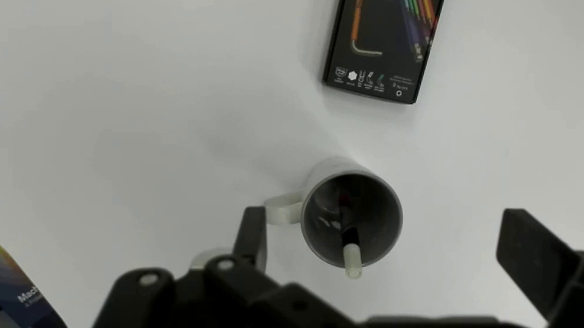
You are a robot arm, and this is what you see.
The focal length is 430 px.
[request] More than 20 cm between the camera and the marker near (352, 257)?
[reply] yes
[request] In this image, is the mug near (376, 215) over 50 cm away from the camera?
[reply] no
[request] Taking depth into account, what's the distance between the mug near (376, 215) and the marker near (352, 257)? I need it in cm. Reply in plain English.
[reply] Somewhere around 5.6 cm.
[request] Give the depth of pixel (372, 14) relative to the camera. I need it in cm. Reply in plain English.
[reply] About 41.9 cm.
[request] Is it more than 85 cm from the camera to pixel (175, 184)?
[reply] no
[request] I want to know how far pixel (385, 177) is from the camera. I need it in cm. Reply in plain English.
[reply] About 48.0 cm.
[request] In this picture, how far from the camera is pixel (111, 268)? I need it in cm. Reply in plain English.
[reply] 50.5 cm, roughly.
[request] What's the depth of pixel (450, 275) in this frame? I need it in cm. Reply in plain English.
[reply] It's 49.9 cm away.
